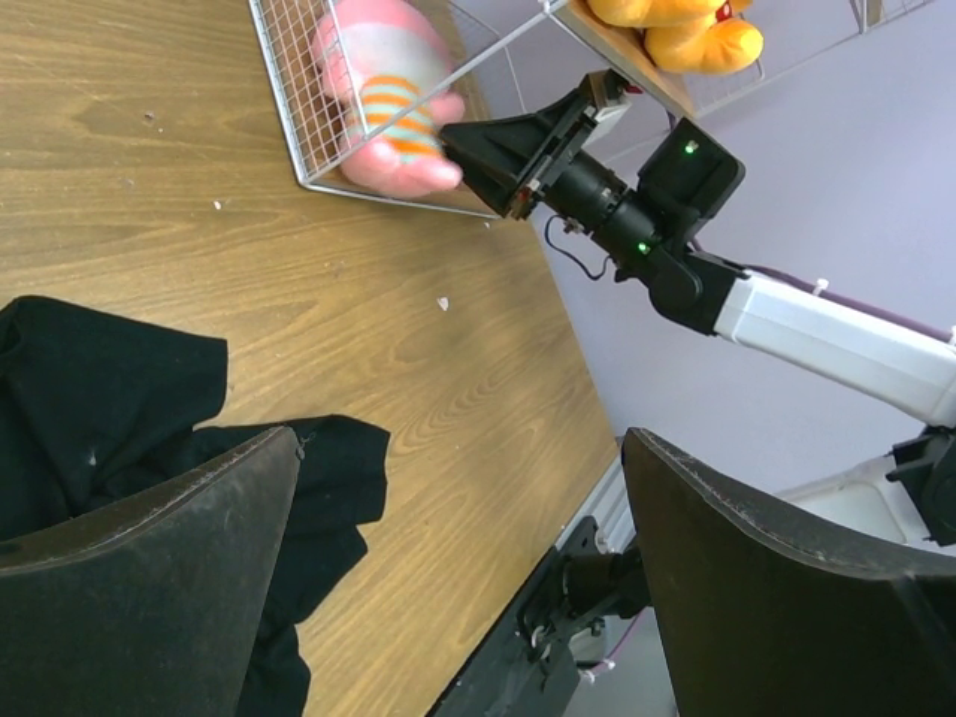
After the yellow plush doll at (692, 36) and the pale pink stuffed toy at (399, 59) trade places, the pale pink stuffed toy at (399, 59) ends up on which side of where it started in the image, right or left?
right
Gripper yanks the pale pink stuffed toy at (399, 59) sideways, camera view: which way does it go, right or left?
right
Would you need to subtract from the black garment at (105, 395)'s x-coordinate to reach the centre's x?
no
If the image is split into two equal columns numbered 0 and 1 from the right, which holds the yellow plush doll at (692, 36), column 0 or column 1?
column 0
